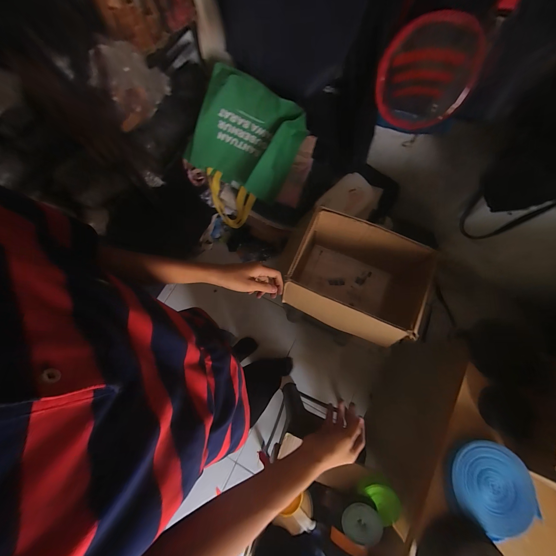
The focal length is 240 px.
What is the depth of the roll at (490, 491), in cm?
51.4
